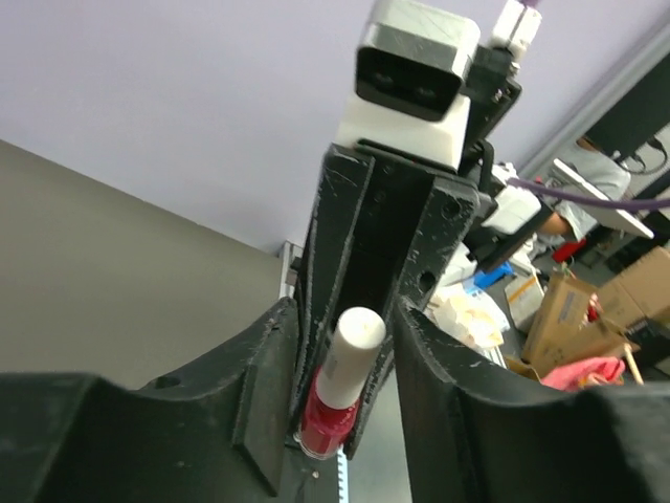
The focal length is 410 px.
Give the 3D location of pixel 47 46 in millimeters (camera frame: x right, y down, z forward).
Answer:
(-423, -297, 585)

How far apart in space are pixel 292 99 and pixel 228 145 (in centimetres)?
13.4

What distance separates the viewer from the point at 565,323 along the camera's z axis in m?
2.646

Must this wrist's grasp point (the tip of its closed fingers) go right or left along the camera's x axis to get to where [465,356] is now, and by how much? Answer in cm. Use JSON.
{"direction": "right", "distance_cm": 2.6}

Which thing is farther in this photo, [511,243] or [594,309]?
[594,309]

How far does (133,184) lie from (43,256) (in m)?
0.222

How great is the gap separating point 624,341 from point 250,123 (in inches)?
95.38

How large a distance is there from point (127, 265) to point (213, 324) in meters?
0.153

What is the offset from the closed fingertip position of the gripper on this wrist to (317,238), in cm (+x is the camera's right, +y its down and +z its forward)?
(-1.1, -2.5, 3.2)

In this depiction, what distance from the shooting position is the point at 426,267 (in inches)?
6.95

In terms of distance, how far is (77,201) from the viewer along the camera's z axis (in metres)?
0.634

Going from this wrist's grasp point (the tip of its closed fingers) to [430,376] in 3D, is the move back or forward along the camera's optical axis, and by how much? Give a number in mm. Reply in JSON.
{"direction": "back", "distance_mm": 71}

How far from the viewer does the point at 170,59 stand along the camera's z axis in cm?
60.1

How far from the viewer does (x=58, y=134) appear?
0.661 meters

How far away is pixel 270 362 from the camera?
96 millimetres

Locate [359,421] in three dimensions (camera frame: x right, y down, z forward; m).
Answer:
(0.008, 0.068, 0.165)

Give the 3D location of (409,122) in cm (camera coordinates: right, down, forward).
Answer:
(3.1, -5.8, 18.3)

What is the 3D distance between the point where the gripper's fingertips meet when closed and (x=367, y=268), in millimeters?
58

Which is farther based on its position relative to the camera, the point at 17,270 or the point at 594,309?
the point at 594,309

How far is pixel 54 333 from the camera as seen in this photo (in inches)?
18.99

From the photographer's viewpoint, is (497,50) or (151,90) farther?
(151,90)

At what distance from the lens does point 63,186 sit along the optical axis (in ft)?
2.099

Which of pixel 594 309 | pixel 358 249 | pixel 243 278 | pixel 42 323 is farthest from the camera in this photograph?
pixel 594 309

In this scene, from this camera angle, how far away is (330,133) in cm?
68.2

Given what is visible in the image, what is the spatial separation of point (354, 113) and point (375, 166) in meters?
0.028

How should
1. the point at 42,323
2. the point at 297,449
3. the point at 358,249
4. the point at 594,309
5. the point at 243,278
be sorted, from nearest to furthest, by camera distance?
the point at 358,249, the point at 42,323, the point at 297,449, the point at 243,278, the point at 594,309

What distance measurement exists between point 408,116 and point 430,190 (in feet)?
0.113
